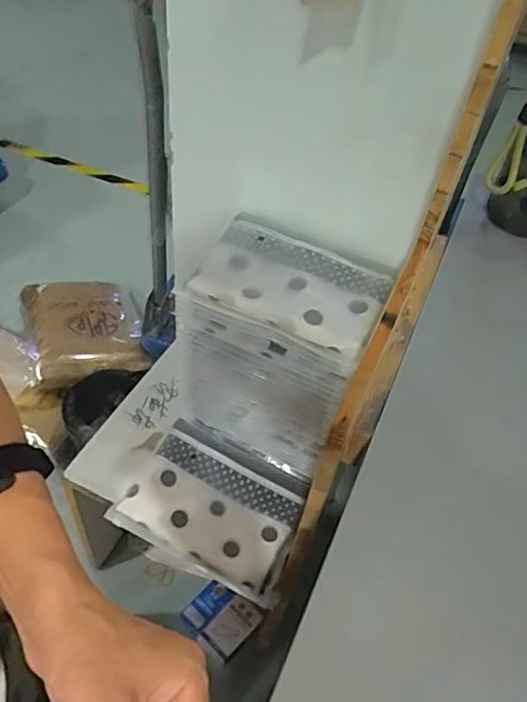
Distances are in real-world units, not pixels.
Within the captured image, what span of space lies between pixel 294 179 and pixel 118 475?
0.463m

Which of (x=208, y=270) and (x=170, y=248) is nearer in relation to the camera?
(x=208, y=270)

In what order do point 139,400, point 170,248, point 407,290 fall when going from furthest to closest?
point 170,248, point 139,400, point 407,290

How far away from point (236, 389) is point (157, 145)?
0.438 m

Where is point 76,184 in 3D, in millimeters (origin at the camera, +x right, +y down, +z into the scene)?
(-578, -513, 1761)

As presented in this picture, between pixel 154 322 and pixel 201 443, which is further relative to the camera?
pixel 154 322

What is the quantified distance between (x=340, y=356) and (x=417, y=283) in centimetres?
11.0

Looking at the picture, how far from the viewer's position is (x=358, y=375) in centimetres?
47.8

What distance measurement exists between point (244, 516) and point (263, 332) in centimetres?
25.6

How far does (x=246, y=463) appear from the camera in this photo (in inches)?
30.59

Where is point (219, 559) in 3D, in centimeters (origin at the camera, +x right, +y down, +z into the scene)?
(-5.4, 25.5, 70.0)

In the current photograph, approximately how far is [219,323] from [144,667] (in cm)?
40.8

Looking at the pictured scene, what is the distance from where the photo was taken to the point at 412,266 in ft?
1.905

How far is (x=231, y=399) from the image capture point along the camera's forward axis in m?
0.749

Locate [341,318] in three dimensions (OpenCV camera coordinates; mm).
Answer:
(86, -36, 632)

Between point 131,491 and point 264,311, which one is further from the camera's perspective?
point 131,491

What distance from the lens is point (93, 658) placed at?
0.294m

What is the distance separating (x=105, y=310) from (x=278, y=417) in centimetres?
69.0

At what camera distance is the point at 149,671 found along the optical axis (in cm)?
30.2

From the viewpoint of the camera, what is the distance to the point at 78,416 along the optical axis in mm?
1034

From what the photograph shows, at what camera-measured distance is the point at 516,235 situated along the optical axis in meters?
0.620

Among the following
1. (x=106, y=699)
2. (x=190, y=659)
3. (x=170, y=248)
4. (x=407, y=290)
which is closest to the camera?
(x=106, y=699)

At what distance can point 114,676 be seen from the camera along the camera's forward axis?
29.3 cm
